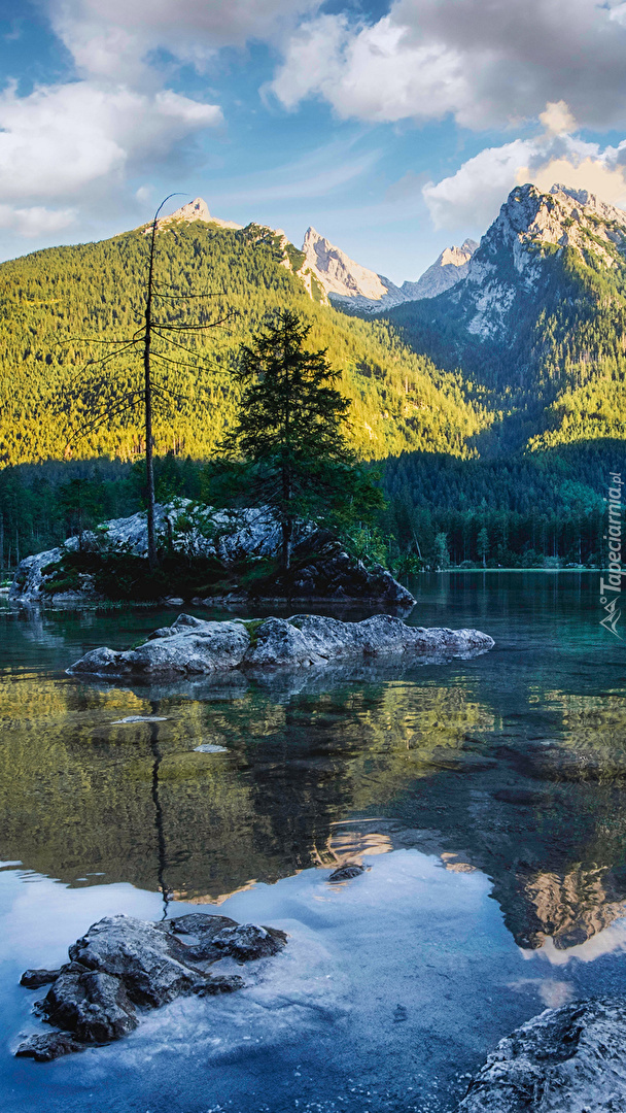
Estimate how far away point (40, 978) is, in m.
3.258
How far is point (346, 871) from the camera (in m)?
4.520
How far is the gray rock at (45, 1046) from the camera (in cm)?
277.7
